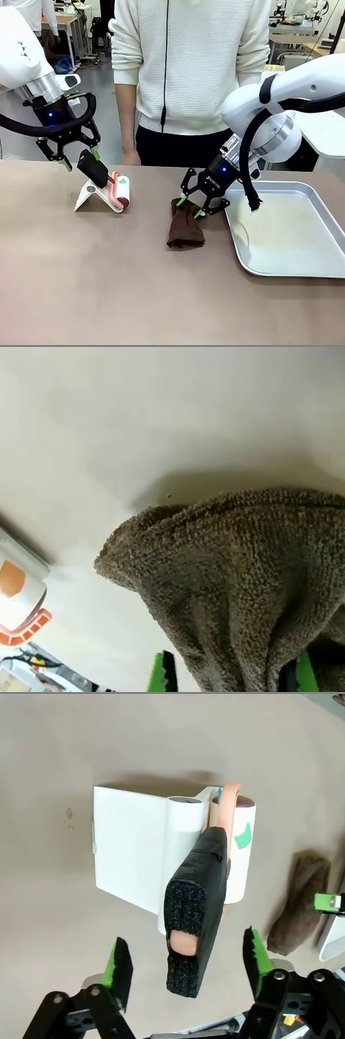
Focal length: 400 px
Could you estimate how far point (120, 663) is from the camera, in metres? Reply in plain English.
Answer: It's roughly 0.449m from the lens.
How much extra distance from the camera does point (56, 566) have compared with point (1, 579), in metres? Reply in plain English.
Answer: Depth difference is 0.055m.
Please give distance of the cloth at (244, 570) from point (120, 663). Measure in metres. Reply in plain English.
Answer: Close to 0.380m.
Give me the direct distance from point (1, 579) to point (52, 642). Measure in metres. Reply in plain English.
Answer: ~0.412m
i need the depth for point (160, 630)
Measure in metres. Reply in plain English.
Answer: About 0.280m.
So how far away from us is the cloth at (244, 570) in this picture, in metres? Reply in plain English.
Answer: The camera is 0.112m from the cloth at (244, 570).
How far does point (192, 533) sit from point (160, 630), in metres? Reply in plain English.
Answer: Approximately 0.180m.
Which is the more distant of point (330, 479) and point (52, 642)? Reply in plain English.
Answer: Point (52, 642) is further away.
